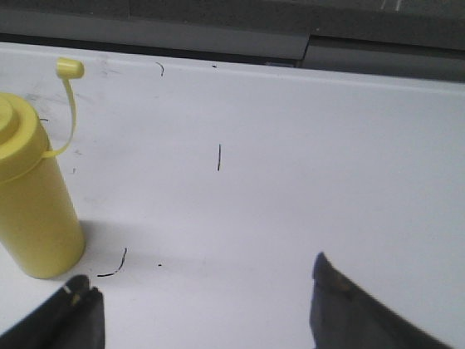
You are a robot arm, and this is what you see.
Q: The bottle at [17, 191] on the left side of the tool? Write 1 for yes and 0 for no.
A: 1
Q: Along the gripper's forward direction, how far do the fingertips have left to the bottle at [17, 191]? [centimeters]
A: 14.2
